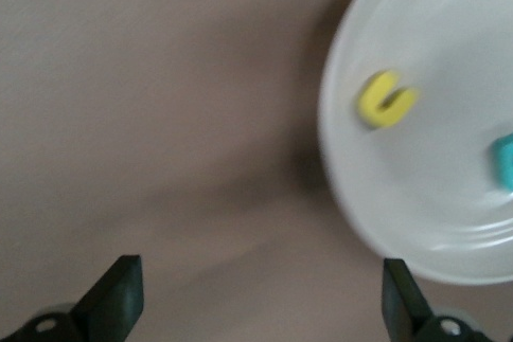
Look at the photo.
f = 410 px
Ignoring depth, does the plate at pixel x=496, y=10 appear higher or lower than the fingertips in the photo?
Higher.

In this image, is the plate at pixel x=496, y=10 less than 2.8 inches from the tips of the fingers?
No.

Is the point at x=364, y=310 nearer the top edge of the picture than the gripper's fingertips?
No.

